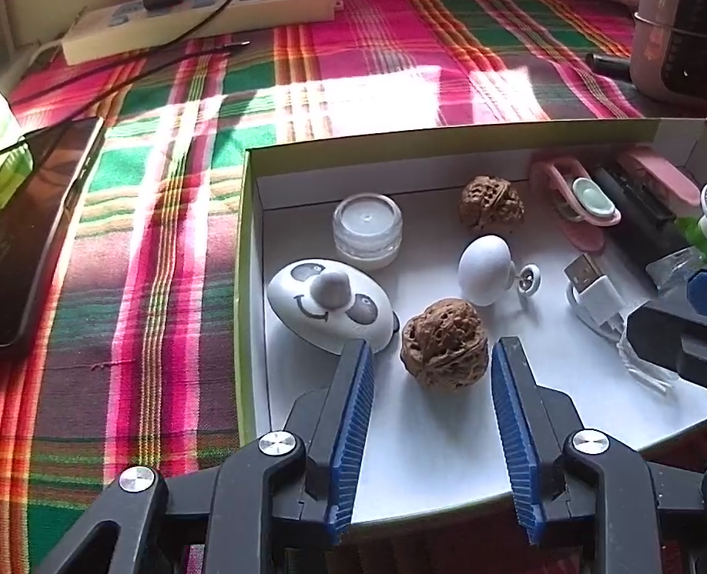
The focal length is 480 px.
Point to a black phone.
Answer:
(16, 239)

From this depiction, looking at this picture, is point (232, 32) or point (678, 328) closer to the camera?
point (678, 328)

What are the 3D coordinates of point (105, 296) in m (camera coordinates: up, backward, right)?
(-0.007, -0.190, -0.110)

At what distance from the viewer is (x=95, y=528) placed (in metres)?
0.062

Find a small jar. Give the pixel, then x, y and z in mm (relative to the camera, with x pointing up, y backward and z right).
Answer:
(367, 229), at (21, -178, 5)

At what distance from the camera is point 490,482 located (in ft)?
0.447

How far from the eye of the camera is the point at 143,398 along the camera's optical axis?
16.1cm

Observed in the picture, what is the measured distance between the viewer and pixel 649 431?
0.139 m

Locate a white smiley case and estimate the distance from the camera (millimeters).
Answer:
(330,304), 151 millimeters

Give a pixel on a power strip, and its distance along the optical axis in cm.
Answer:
[199, 11], 33.1 cm

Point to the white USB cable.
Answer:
(598, 297)

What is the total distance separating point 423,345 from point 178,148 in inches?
7.31

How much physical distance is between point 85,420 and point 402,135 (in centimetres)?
17.1

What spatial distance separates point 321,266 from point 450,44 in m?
0.248

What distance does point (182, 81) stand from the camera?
0.976 feet

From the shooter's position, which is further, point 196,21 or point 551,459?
point 196,21

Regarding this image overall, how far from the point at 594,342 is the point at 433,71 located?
0.210m

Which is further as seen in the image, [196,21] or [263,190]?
[196,21]

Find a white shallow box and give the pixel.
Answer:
(432,469)

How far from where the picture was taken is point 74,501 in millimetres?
137

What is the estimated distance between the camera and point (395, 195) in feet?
0.694

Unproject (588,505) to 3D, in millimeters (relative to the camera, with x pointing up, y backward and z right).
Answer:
(-37, -65, 36)

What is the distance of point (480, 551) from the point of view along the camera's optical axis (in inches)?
4.92
